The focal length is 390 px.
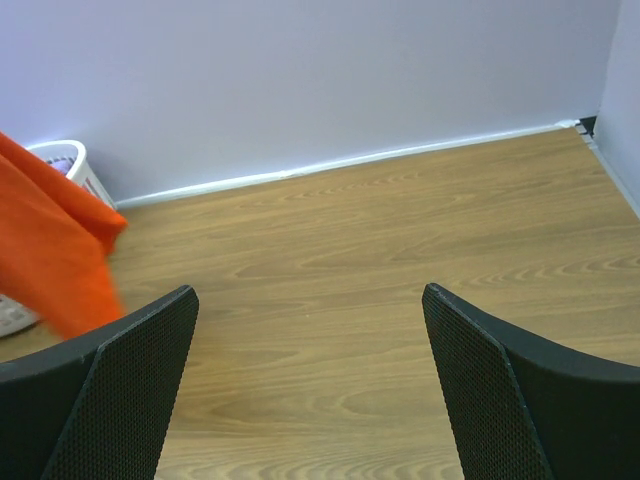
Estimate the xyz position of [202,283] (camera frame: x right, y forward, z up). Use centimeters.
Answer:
(-19.0, 61.9, -6.5)

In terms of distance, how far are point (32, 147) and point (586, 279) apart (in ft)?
3.330

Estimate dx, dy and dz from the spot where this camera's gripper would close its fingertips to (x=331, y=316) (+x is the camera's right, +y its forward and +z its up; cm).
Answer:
(1.7, 35.8, -7.6)

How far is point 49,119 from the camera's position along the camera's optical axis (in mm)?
766

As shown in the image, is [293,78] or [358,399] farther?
[293,78]

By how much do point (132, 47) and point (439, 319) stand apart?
0.720m

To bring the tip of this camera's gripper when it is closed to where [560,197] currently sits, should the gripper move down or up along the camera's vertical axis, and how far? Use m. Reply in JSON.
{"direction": "up", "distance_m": 0.082}

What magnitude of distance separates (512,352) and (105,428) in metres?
0.092

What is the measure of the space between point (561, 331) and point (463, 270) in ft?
0.424

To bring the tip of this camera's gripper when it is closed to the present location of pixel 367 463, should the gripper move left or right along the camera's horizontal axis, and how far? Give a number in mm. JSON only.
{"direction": "right", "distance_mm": 49}

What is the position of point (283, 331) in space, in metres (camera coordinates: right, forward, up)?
(-0.051, 0.511, -0.116)

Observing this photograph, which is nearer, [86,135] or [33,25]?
[33,25]

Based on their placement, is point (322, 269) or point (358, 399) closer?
point (358, 399)

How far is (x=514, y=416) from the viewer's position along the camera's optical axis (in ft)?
0.261

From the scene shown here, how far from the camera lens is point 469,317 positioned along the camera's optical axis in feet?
0.355

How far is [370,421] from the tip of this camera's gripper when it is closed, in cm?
30.6

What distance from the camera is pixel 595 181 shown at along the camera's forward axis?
0.544 m

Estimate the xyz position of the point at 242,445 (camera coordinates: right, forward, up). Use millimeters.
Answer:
(-87, 421, -219)

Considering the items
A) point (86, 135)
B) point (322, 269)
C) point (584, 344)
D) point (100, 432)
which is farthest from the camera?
point (86, 135)

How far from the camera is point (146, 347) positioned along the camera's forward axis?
10.8 cm

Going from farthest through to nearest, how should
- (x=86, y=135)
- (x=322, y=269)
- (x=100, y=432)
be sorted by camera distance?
(x=86, y=135) → (x=322, y=269) → (x=100, y=432)

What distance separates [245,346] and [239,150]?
1.368 feet

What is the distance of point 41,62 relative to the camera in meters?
0.682

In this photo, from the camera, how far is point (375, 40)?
0.604 metres

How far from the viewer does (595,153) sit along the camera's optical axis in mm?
586

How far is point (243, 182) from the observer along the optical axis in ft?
2.620

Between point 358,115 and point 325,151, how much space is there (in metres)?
0.097
